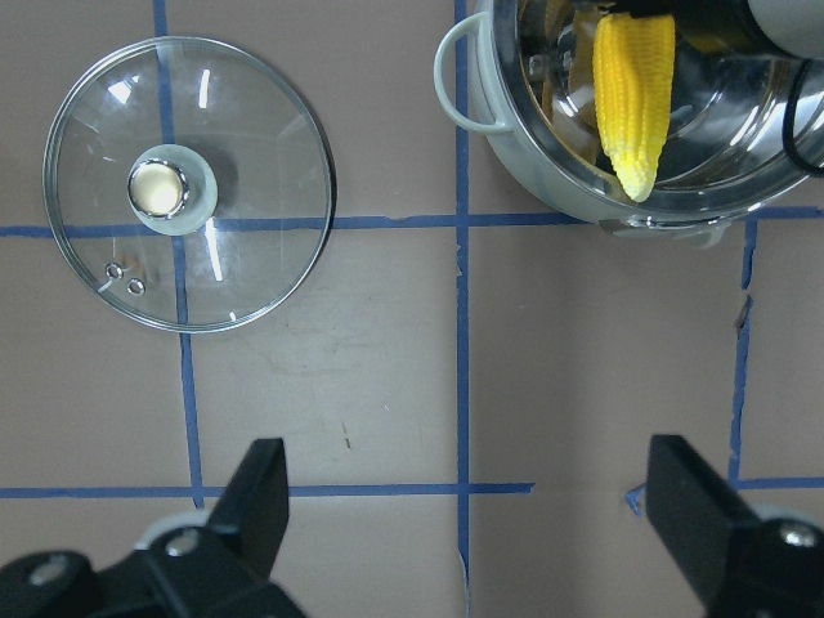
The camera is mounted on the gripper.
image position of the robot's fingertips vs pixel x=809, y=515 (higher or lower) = higher
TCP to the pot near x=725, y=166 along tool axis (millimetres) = 279
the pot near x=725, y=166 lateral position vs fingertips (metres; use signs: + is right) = 0.190
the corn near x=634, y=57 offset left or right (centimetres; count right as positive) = 10.1
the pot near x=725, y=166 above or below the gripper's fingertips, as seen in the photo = above
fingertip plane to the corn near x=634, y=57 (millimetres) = 209
